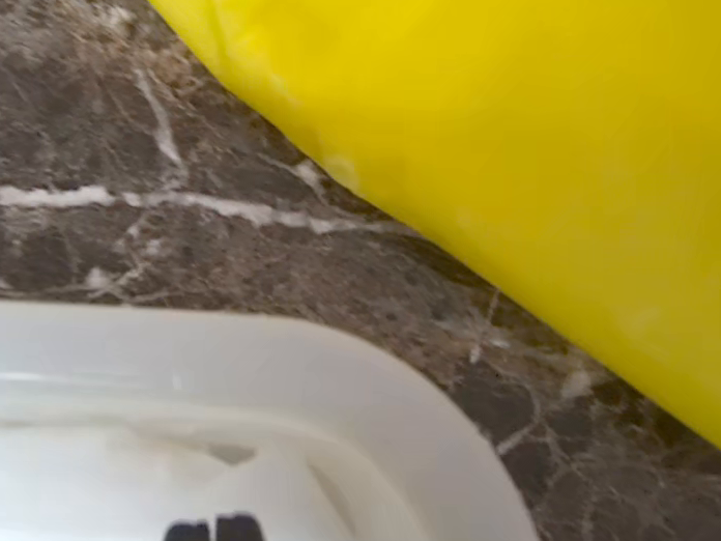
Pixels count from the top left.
If I'm looking through this camera, how far away is the point at x=104, y=278?
approx. 0.205 m
How far is the point at x=104, y=278 away from the point at x=253, y=207?
approx. 0.050 m
Work out how far the point at x=617, y=248 is from the camera's viewpoint.
approx. 0.190 m
What's the distance to the point at x=250, y=287 from the camera position?
approx. 0.209 m
Length of the straight line joining the point at x=164, y=222 and the point at x=254, y=176?
approx. 0.031 m
Give me the depth of the point at x=164, y=222.
approx. 0.209 m
